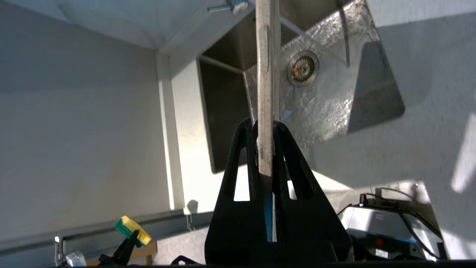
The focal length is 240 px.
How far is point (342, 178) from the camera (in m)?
0.458
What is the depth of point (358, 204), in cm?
42.9
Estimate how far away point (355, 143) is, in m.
0.447
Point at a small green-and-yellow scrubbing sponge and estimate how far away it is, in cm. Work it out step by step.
Location: (126, 225)
Edges: (118, 220), (147, 243)
Size in the image = sqrt((147 - 118)**2 + (243 - 220)**2) = 37 px
True size ~ 9.0 cm
Depth = focal length * true size / size in the image = 240 * 9.0 / 37 = 58.4 cm
